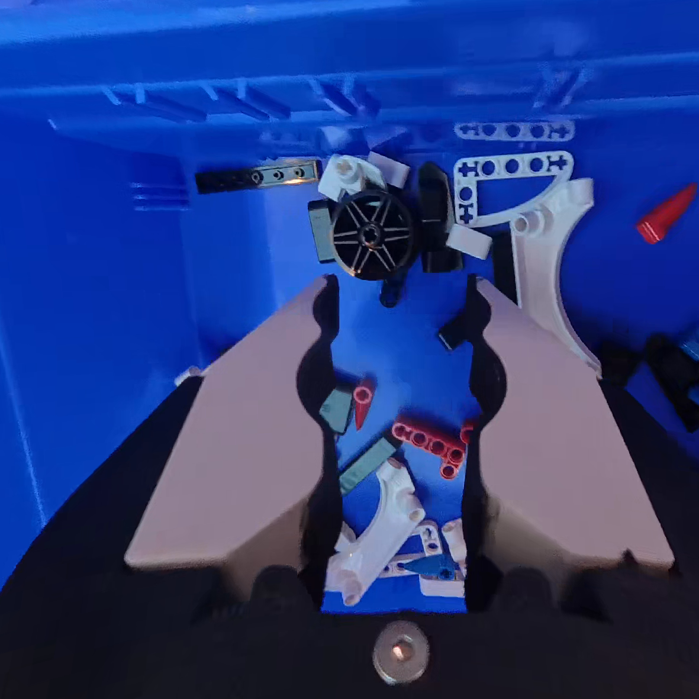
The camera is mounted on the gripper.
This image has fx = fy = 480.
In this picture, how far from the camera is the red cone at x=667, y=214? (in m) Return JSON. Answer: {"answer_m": 0.143}
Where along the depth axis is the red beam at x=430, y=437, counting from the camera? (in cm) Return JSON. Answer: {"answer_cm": 18.8}
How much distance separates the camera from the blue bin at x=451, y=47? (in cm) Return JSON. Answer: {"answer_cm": 7.8}
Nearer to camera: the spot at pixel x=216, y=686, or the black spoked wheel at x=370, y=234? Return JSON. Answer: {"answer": "spot at pixel x=216, y=686"}
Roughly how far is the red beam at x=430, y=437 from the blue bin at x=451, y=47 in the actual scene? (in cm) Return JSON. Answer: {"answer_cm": 14.1}
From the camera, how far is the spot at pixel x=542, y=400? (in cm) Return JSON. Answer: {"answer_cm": 8.6}
